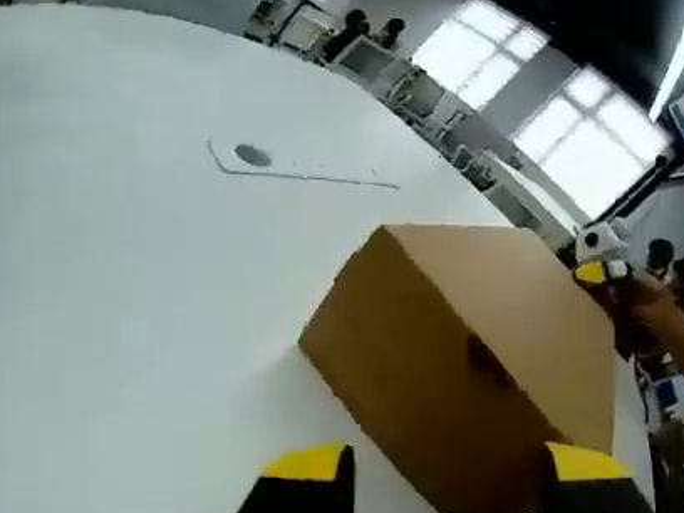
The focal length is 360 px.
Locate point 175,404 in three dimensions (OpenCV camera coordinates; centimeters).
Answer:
(-7.3, 5.7, 12.7)

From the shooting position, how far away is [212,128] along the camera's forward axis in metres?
0.22

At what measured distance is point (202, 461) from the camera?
12.2cm

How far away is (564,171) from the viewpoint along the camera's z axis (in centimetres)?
406.9

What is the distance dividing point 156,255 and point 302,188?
6.15 inches

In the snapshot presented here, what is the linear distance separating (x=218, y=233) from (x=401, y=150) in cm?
50.6

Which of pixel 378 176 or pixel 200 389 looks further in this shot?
pixel 378 176

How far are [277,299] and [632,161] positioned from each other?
5296mm

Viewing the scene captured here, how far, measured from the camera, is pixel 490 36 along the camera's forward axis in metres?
4.19

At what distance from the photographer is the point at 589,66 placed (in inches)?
136.99

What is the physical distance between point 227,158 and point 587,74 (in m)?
5.28

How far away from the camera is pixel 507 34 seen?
159.56 inches

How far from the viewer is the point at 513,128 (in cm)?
430.0

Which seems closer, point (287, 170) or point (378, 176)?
point (287, 170)

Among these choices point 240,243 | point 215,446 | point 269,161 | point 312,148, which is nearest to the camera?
point 215,446

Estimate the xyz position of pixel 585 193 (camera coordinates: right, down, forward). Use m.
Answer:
(3.253, -0.962, 3.963)

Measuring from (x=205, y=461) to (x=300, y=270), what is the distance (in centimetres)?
14.2

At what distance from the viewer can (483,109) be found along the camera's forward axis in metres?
4.47

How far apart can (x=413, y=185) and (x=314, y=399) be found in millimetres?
470

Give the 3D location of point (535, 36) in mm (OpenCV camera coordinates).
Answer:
(2485, -3318, 3836)

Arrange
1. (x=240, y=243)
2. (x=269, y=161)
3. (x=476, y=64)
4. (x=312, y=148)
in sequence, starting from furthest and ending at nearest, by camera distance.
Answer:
(x=476, y=64) → (x=312, y=148) → (x=269, y=161) → (x=240, y=243)

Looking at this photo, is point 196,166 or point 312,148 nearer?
point 196,166

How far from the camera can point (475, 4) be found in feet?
13.71
